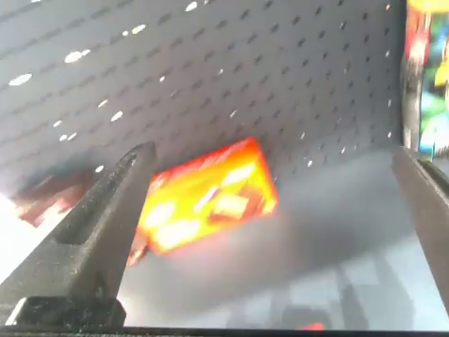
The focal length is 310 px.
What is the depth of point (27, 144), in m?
0.288
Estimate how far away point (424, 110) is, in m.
0.341
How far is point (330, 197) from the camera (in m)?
0.392
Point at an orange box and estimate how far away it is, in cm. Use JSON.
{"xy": [215, 191], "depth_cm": 33.4}
